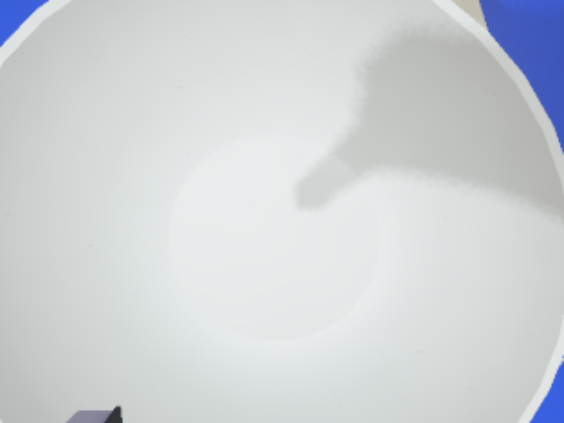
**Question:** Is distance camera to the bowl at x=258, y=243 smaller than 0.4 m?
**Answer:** Yep.

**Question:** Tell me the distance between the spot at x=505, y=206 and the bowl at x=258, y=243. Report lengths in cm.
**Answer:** ~8.7 cm

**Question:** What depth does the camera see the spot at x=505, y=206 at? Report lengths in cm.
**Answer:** The depth is 20.2 cm.

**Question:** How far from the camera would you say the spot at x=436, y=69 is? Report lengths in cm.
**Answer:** Its depth is about 19.5 cm.

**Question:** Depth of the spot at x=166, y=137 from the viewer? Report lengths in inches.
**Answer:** It's 9.1 in away.

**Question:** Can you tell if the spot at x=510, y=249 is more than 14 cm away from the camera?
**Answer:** Yep.

